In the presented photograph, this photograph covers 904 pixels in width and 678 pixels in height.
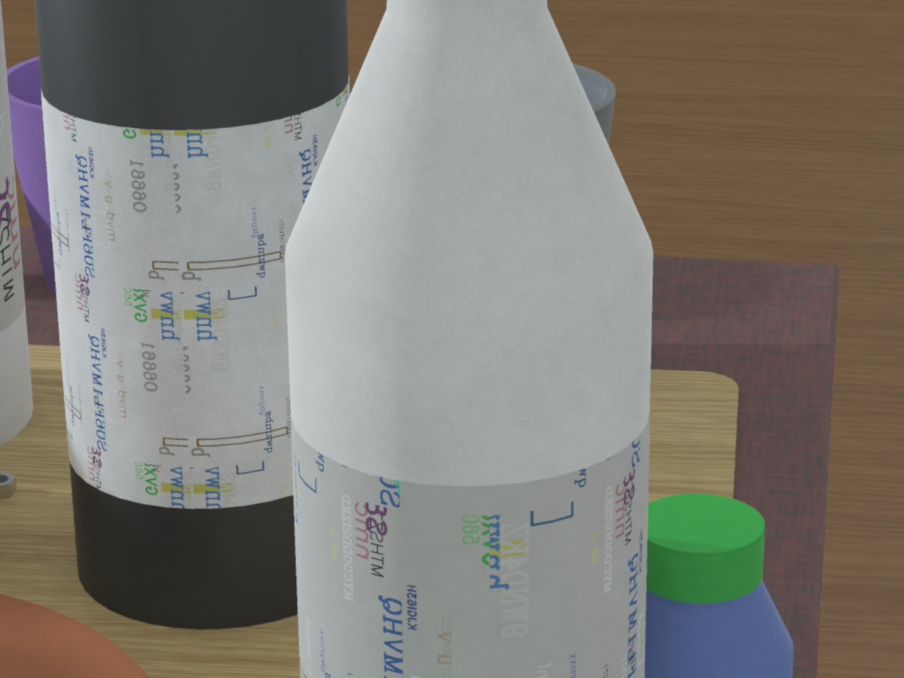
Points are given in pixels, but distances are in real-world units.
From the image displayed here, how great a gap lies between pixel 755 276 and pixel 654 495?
0.670 ft

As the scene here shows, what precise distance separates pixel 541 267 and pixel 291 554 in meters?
0.280

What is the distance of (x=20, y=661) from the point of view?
723 mm

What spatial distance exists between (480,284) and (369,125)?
0.129 ft

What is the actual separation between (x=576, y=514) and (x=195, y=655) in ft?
0.836

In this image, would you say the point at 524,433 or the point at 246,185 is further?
the point at 246,185

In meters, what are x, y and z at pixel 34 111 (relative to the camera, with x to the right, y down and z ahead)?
(-0.156, -0.085, 0.975)

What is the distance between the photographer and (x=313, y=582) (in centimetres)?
55.0

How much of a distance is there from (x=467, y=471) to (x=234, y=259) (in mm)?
223

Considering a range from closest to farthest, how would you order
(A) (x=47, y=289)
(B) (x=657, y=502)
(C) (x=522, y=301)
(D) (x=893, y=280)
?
(C) (x=522, y=301)
(B) (x=657, y=502)
(A) (x=47, y=289)
(D) (x=893, y=280)

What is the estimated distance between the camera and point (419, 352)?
50.9 centimetres

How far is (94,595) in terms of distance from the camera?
0.786 meters

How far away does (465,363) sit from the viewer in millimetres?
509

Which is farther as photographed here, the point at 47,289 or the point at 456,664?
the point at 47,289

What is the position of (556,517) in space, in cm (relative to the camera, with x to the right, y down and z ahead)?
(2.1, 3.6, 52.6)

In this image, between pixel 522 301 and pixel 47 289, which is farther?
pixel 47 289

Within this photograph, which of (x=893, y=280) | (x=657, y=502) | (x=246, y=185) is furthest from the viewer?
(x=893, y=280)

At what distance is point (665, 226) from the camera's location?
10.166 feet

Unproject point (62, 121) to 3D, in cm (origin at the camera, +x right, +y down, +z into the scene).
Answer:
(-10.8, -6.0, 72.6)

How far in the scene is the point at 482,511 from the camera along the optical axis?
521mm

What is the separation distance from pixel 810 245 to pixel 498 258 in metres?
2.564

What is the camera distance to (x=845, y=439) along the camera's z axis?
2553 mm

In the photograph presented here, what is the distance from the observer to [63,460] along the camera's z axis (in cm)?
87.7
